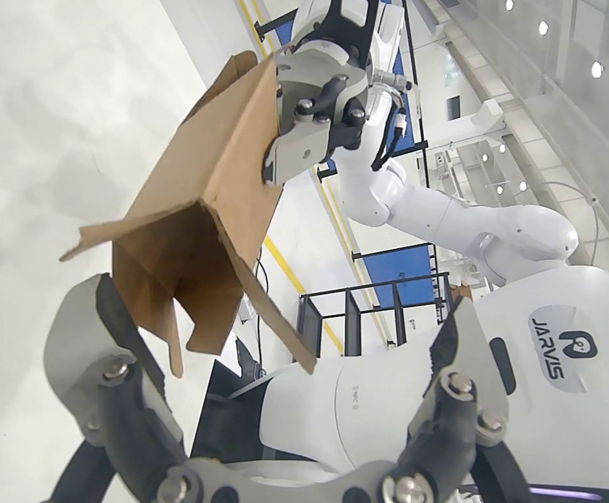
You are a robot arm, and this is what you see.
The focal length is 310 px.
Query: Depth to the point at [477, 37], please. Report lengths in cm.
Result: Looks like 577.9cm.
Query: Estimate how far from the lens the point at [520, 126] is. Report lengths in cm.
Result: About 502.3cm from the camera.
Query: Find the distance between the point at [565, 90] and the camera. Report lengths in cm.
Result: Maybe 446.2cm.
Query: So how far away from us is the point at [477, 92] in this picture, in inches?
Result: Depth: 217.9in.
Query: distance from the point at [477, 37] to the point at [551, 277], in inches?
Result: About 283.4in.
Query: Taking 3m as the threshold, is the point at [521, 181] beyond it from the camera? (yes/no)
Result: Yes.
